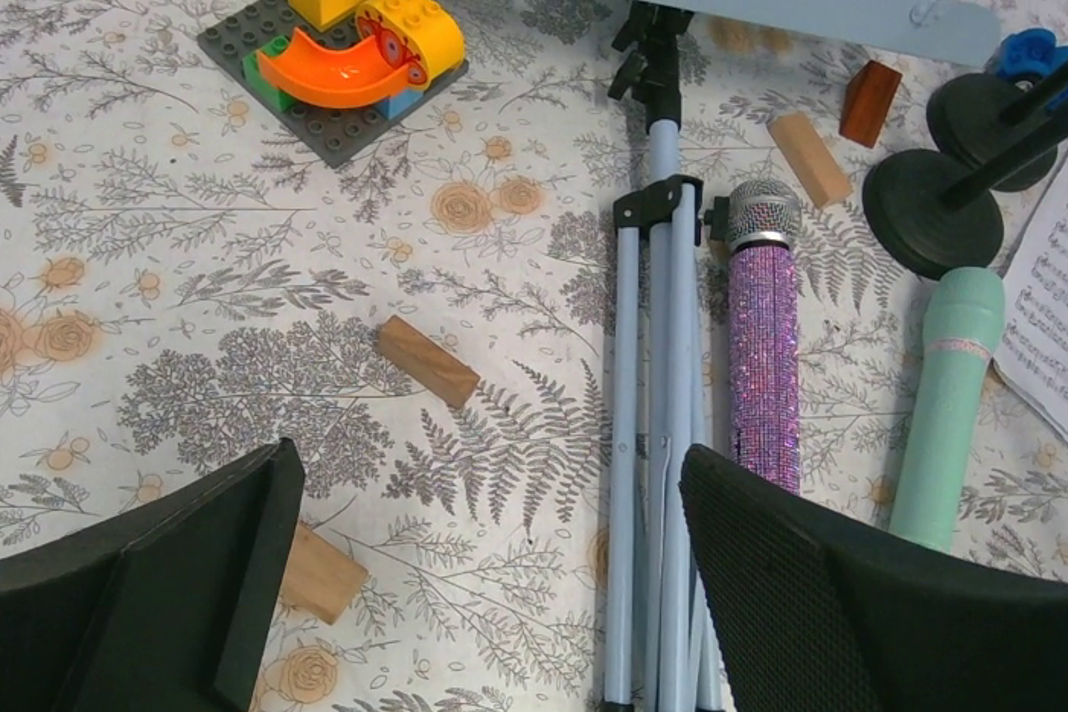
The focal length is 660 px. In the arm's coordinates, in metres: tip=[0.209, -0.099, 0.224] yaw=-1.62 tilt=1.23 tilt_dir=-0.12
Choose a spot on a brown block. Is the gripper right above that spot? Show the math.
Brown block: at (406, 346)
Going straight down, the gripper lands at: (414, 538)
Error right in the picture ≈ -0.011 m
Error up in the picture ≈ 0.099 m
Picture right, in the arm's axes = (cos(yaw), sin(yaw)) = (cos(-1.62), sin(-1.62)) = (-0.049, -0.999)
Picture up, in the arm's axes = (-sin(yaw), cos(yaw)) = (0.999, -0.049)
Move = error right · picture right + error up · picture up = -0.011 · (-0.049, -0.999) + 0.099 · (0.999, -0.049) = (0.099, 0.006) m
New position = tip + move = (0.209, -0.099) + (0.099, 0.006) = (0.308, -0.093) m
Length of the move = √(0.099² + 0.006²) = 0.099 m
Lined up (within 0.02 m)? 0.099 ≥ 0.02, so no
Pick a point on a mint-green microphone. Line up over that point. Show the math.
Mint-green microphone: at (966, 307)
Going straight down, the gripper lands at: (414, 538)
Error right in the picture ≈ 0.354 m
Error up in the picture ≈ 0.151 m
Picture right, in the arm's axes = (cos(yaw), sin(yaw)) = (cos(-1.62), sin(-1.62)) = (-0.049, -0.999)
Picture up, in the arm's axes = (-sin(yaw), cos(yaw)) = (0.999, -0.049)
Move = error right · picture right + error up · picture up = 0.354 · (-0.049, -0.999) + 0.151 · (0.999, -0.049) = (0.134, -0.361) m
New position = tip + move = (0.209, -0.099) + (0.134, -0.361) = (0.343, -0.460) m
Length of the move = √(0.134² + (-0.361)²) = 0.385 m
Already lined up (within 0.02 m)? 0.385 ≥ 0.02, so no
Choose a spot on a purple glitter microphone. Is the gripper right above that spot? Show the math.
Purple glitter microphone: at (765, 202)
Going straight down, the gripper lands at: (414, 538)
Error right in the picture ≈ 0.212 m
Error up in the picture ≈ 0.210 m
Picture right, in the arm's axes = (cos(yaw), sin(yaw)) = (cos(-1.62), sin(-1.62)) = (-0.049, -0.999)
Picture up, in the arm's axes = (-sin(yaw), cos(yaw)) = (0.999, -0.049)
Move = error right · picture right + error up · picture up = 0.212 · (-0.049, -0.999) + 0.210 · (0.999, -0.049) = (0.199, -0.222) m
New position = tip + move = (0.209, -0.099) + (0.199, -0.222) = (0.408, -0.321) m
Length of the move = √(0.199² + (-0.222)²) = 0.298 m
Lined up (within 0.02 m)? 0.298 ≥ 0.02, so no
